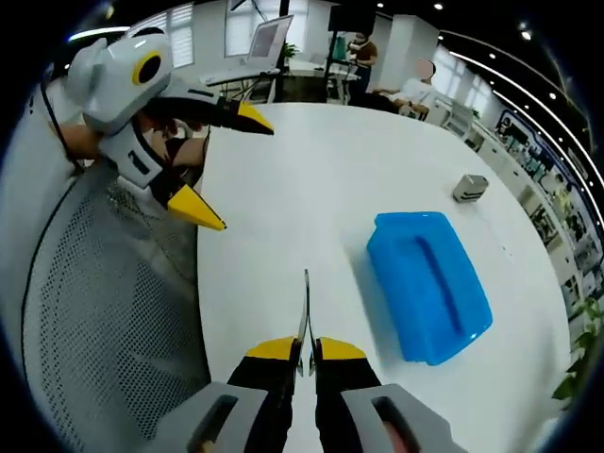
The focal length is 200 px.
**Straight-line distance, the bare white table at [283, 189] to the point at [299, 391]? Answer in inches. No need to be exact. Answer in a sentence.**
The point at [299, 391] lies at a distance from the bare white table at [283, 189] of about 10 in.

**Would the point at [242, 154] be farther from the viewpoint than the point at [447, 288]? Yes or no?**
Yes.

**Which is farther away in this picture, the point at [376, 243] or the point at [346, 195]? Answer in a sentence.**
Of the point at [376, 243] and the point at [346, 195], the more distant from the viewpoint is the point at [346, 195].

**What's the depth to the bare white table at [283, 189]? Answer in inches. No need to be exact. Answer in a sentence.**
The depth of the bare white table at [283, 189] is 12 in.

